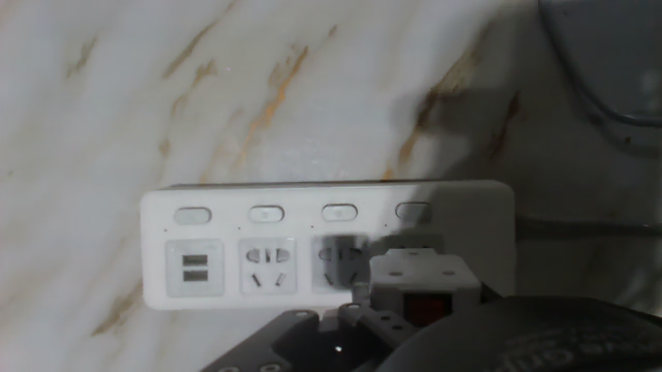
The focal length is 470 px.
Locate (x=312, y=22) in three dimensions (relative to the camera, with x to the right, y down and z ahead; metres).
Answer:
(-0.016, -0.103, 0.292)

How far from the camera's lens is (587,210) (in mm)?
294

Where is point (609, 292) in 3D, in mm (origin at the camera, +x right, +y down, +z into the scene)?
(171, 66, 296)

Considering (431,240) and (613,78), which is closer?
(431,240)

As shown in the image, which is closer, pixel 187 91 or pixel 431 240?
pixel 431 240

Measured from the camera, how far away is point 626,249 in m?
0.295

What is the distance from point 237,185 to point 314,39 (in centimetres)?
10.4

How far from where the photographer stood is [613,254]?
0.968 feet

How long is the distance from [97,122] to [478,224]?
24.2cm

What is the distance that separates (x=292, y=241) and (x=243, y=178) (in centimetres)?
5.8

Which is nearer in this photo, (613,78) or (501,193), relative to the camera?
(501,193)

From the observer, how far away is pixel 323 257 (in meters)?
0.269

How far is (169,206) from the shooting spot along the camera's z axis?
0.878 feet

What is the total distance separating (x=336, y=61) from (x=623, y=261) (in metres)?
0.220

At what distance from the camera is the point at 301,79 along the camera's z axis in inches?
11.57

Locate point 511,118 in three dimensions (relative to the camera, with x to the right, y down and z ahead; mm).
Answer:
(108, -43, 293)

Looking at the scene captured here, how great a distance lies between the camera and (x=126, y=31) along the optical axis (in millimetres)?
295

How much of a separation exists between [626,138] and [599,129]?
18mm

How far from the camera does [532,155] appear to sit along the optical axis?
29.4 cm

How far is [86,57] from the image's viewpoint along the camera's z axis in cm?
29.6
